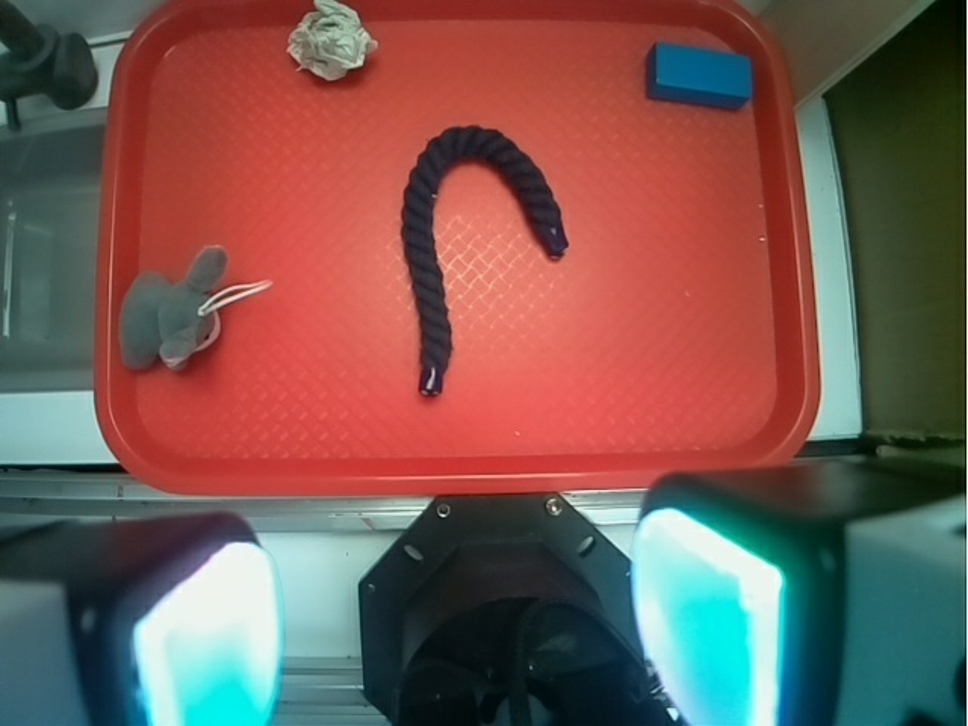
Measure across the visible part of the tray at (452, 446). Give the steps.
Physical span ≈ 41.0 cm
Edge pixels: (100, 247), (808, 247)
Apparent span = 808 − 100 = 708 px
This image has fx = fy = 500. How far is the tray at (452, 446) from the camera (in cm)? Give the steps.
Depth = focal length × physical span / apparent span = 500 × 41.0 / 708 = 29.0 cm
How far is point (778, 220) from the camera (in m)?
0.290
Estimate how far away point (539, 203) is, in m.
0.282
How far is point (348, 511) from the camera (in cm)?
28.2
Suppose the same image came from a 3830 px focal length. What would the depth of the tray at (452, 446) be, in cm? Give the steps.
Depth = focal length × physical span / apparent span = 3830 × 41.0 / 708 = 221.8 cm
